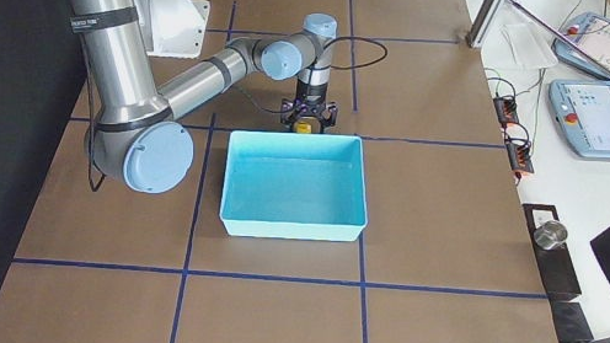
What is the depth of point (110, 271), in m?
1.03
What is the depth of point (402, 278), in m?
1.01
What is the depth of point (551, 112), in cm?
142.2
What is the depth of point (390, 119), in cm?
127.6
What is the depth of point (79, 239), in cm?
106.9
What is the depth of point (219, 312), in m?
0.97
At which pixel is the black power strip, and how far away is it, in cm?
(520, 162), 127.7 cm
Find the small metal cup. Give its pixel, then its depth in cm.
(549, 235), 108.2 cm
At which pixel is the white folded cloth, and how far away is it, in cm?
(523, 44), 158.9 cm
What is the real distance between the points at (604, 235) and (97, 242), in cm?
112.1
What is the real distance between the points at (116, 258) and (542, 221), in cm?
102.4
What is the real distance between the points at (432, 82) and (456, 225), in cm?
46.5
